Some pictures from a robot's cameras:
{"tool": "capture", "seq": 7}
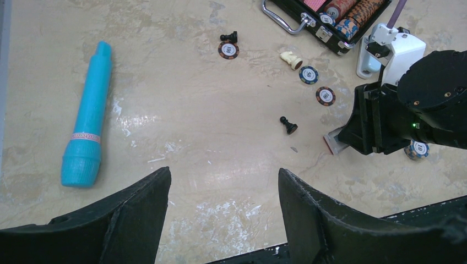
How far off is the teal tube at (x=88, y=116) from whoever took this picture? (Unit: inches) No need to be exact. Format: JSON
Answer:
{"result_in": 13}
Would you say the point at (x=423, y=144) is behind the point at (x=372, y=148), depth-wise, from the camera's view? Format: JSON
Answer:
{"result": true}
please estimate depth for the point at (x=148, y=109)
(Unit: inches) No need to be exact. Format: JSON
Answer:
{"result_in": 15}
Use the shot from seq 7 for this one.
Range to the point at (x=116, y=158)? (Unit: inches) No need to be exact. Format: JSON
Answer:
{"result_in": 14}
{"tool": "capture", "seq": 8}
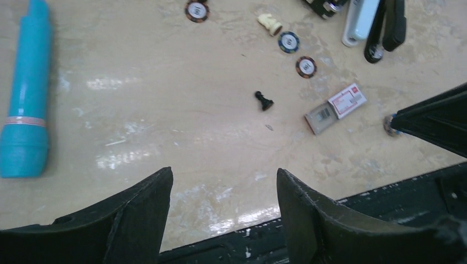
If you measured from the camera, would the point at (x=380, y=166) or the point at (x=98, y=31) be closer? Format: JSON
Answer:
{"result": "point at (x=98, y=31)"}
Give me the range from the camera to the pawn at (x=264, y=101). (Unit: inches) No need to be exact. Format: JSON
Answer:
{"result_in": 15}
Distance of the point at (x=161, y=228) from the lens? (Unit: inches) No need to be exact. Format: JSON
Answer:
{"result_in": 5}
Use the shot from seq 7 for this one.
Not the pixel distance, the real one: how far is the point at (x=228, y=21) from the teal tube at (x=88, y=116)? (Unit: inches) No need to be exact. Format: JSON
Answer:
{"result_in": 12}
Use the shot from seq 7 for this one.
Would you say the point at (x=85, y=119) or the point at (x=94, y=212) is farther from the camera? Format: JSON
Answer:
{"result": "point at (x=85, y=119)"}
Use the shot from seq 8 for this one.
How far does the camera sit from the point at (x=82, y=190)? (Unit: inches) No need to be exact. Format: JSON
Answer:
{"result_in": 12}
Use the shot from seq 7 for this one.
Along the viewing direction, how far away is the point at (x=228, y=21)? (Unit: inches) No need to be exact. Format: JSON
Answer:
{"result_in": 18}
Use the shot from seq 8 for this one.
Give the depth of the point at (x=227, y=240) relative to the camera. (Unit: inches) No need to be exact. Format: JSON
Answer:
{"result_in": 13}
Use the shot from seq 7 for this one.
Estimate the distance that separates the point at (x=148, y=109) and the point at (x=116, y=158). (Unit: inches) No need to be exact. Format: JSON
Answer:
{"result_in": 4}
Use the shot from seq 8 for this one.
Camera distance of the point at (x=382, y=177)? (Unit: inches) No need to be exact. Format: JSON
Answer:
{"result_in": 16}
